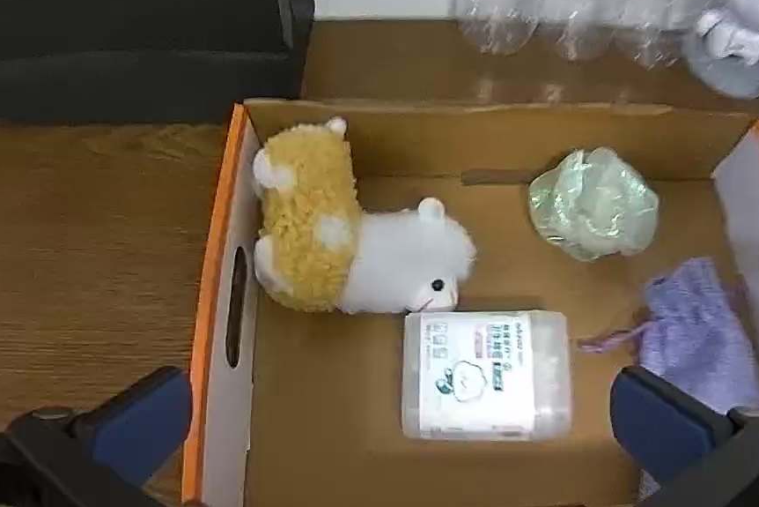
Suppose the plush alpaca and the purple drawstring pouch trade spots. Would the plush alpaca then be the one farther left in the image? Answer in JSON.
Answer: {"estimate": "no"}
Which direction, as seen by the camera, would carry the plush alpaca toward the purple drawstring pouch rather than away from it: left or right? Answer in JSON.
Answer: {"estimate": "right"}
To find the crumpled green bag located at (593, 203) in a copy of this photo rotated 180 degrees, should you look on the left or right? Answer in JSON.
Answer: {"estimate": "left"}
